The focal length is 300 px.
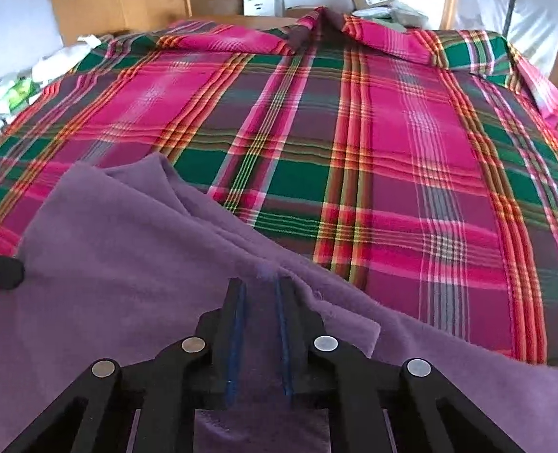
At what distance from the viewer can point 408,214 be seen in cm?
17.6

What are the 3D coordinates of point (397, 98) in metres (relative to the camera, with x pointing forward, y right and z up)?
(0.264, 0.122, 0.128)

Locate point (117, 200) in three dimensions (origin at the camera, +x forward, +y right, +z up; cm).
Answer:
(14.3, -8.7, 1.3)

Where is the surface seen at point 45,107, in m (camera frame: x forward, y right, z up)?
(0.294, -0.325, 0.162)

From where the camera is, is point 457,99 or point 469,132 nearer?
point 469,132

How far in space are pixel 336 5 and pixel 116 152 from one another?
4.512 feet

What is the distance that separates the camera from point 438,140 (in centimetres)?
22.4

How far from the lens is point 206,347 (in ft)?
0.256

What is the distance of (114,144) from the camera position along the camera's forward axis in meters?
0.228

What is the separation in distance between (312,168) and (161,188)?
4.01 inches

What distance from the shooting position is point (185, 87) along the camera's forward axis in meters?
0.281

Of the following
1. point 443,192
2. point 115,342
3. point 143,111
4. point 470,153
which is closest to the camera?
point 115,342

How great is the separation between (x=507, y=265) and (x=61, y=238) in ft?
0.899

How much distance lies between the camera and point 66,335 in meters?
0.112

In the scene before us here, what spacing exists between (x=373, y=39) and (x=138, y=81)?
30.5 cm

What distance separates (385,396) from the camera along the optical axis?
0.065m

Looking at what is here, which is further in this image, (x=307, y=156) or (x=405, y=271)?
(x=307, y=156)

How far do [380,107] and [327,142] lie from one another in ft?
0.263

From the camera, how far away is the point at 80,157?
0.219 m

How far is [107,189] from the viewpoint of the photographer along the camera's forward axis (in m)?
0.147

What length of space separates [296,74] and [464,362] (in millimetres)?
299

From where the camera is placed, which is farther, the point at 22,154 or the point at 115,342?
the point at 22,154

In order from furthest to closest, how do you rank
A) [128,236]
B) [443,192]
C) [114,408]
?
1. [443,192]
2. [128,236]
3. [114,408]
